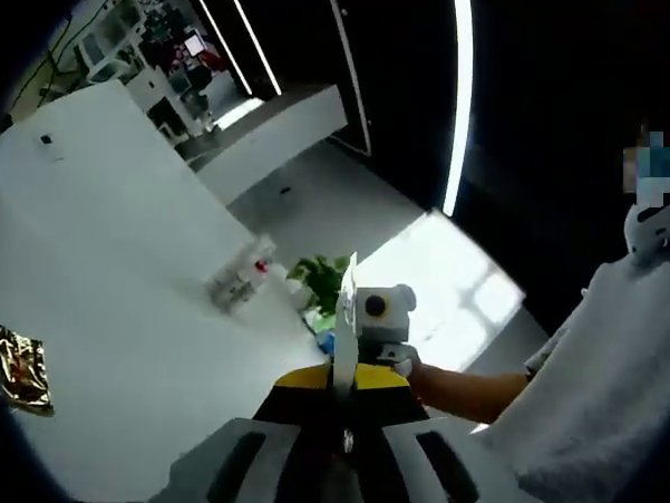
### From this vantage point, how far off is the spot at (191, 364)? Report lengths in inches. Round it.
10in

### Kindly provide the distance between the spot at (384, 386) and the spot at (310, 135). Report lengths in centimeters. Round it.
341cm

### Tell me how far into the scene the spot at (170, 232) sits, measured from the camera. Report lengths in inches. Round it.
18in

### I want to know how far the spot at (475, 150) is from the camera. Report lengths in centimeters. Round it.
210cm

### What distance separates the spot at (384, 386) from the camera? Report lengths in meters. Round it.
0.08m

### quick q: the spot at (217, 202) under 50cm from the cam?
no

